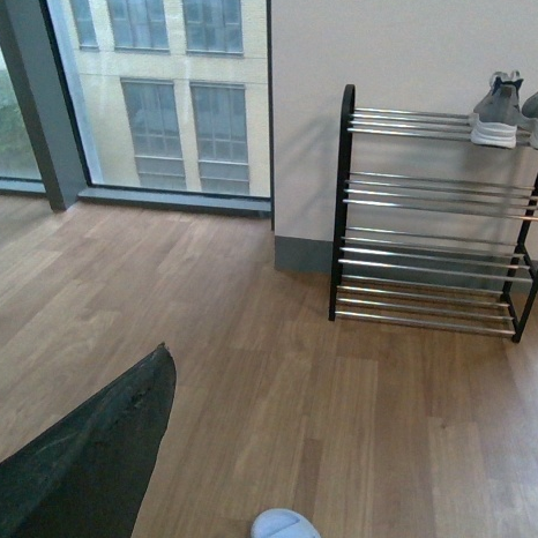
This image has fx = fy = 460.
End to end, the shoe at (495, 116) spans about 5.1 inches.
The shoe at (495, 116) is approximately 2.9 inches in width.
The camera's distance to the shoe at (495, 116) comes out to 32.8 inches.
